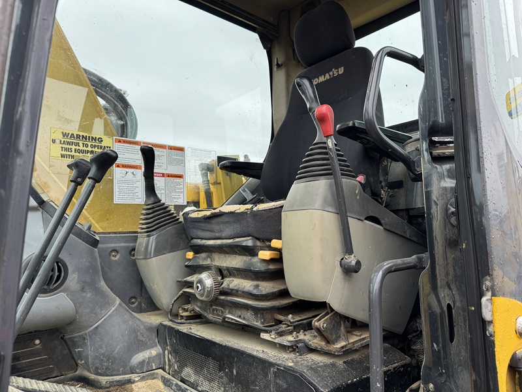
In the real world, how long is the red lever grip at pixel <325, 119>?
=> around 0.07 m
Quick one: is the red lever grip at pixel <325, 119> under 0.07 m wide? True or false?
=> true
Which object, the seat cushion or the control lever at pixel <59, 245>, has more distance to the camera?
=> the seat cushion
